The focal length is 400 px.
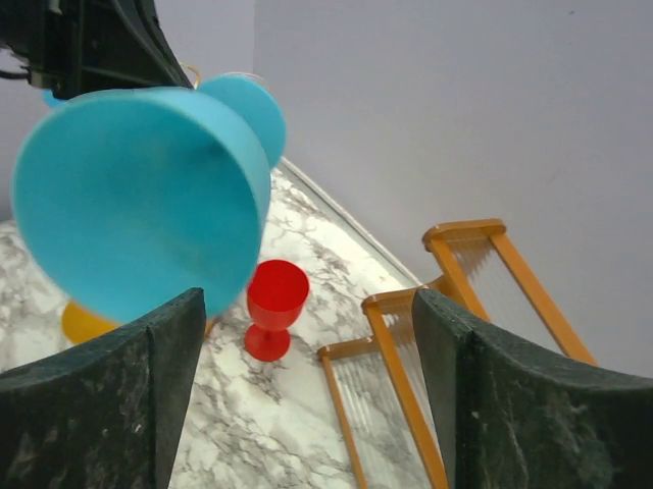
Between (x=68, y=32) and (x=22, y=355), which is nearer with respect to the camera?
(x=68, y=32)

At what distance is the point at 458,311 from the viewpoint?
0.380ft

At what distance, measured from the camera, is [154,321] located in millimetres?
108

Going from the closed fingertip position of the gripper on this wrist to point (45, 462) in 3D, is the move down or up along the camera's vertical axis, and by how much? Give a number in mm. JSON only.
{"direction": "down", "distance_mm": 16}

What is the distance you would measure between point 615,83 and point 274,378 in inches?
22.90

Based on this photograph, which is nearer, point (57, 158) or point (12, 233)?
point (57, 158)

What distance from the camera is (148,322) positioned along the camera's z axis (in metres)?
0.107

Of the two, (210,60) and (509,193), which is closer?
(509,193)

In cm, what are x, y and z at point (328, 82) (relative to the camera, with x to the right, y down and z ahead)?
(-0.1, -31.3, 76.1)

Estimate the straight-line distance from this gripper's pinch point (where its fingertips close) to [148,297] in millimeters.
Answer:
75

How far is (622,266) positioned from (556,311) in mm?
173

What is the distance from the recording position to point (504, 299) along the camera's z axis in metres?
0.441

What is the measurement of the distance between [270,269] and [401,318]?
0.203 metres

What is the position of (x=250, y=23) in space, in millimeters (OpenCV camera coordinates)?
(-162, -463, 829)

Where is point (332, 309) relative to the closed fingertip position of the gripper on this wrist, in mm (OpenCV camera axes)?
(13, 94, 568)

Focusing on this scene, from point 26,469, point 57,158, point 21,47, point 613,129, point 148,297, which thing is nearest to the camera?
point 26,469

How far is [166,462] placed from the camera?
0.111m

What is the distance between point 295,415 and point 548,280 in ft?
1.401

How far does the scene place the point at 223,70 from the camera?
0.860 m

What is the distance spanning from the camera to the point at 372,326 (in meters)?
0.521

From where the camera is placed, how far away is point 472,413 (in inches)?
3.69

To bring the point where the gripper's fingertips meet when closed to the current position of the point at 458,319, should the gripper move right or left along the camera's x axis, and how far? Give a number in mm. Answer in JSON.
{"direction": "right", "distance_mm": 42}

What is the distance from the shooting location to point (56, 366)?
0.079 metres

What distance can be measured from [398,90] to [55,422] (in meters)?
0.671

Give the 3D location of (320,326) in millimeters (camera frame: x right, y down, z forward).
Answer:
(-13, 137, 690)

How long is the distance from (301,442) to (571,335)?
37.7 centimetres

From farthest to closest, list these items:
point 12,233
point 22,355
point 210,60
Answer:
point 210,60 > point 12,233 > point 22,355
